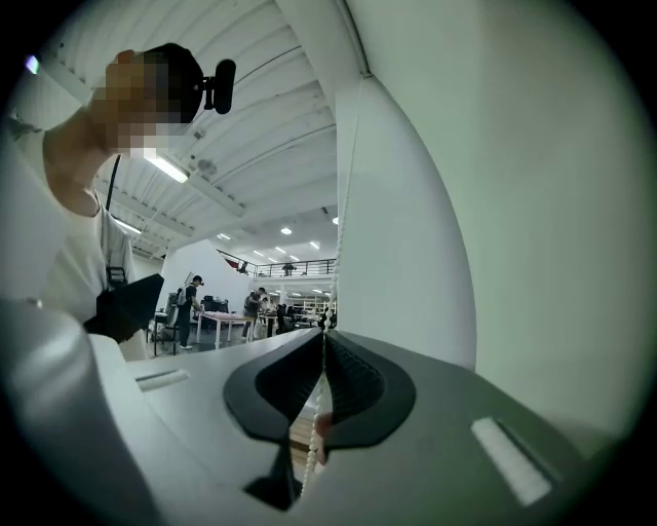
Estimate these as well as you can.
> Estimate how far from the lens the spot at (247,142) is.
1.21 metres.
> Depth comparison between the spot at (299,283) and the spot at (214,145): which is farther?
The spot at (299,283).
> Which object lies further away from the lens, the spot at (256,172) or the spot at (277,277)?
The spot at (277,277).
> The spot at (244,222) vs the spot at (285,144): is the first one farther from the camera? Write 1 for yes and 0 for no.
1
